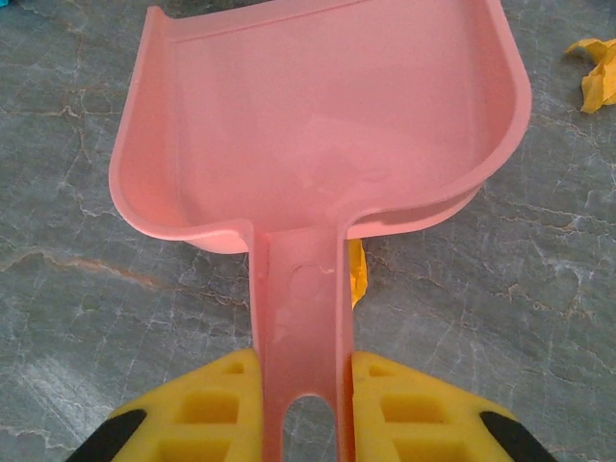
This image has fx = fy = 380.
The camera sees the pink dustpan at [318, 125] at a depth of 6.0 inches.
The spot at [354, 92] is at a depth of 6.0 inches.
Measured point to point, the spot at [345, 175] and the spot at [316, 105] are 1.3 inches apart.
